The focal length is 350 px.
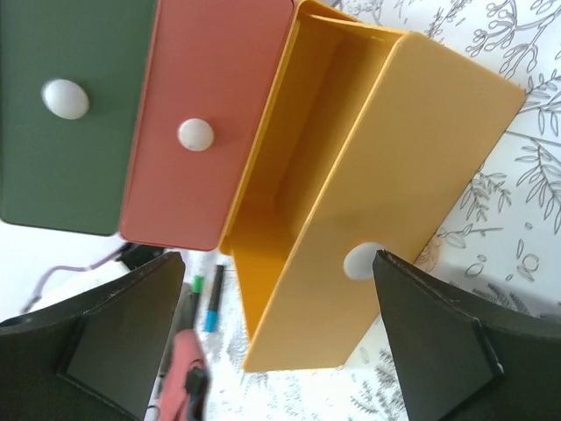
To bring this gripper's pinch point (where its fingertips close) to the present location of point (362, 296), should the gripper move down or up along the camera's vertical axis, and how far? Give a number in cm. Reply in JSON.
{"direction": "down", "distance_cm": 2.5}

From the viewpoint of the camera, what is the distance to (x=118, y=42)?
18.7cm

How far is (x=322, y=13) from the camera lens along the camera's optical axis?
0.694ft

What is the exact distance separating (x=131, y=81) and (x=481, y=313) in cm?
20.4

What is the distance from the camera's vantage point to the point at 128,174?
0.740 feet

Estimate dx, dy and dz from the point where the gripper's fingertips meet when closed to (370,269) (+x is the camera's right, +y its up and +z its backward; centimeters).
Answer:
(4.6, -0.8, -2.2)

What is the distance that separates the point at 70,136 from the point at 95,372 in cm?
17.2

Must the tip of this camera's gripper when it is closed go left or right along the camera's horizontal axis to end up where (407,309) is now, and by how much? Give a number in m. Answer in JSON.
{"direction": "right", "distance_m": 0.042}

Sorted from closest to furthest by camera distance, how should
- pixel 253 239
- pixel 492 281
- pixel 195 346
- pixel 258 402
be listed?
1. pixel 492 281
2. pixel 253 239
3. pixel 258 402
4. pixel 195 346

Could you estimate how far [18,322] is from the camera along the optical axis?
73mm

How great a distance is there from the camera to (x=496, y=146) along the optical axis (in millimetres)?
148

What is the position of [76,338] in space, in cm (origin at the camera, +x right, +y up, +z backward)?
(-4.3, -2.6, -7.2)

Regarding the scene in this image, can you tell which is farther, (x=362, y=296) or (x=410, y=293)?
(x=362, y=296)

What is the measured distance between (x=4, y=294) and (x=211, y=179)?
954 mm

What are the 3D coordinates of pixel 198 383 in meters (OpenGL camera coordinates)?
(-0.120, -0.248, -0.501)

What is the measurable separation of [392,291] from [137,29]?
0.186m

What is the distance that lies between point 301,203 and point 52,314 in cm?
25.0

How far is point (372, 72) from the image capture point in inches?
9.36

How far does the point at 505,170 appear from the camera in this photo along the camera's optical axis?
142 millimetres

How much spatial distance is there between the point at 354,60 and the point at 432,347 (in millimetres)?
231

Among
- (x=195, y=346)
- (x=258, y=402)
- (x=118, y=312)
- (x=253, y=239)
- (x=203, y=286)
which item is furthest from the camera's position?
(x=203, y=286)

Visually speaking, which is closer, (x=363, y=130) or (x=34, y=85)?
(x=363, y=130)

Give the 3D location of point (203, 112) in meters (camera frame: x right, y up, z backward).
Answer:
(-0.048, 0.064, -0.215)

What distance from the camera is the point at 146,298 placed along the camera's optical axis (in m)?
0.109

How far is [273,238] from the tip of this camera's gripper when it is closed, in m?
0.169

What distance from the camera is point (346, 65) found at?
0.903ft

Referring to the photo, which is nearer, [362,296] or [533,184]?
[533,184]
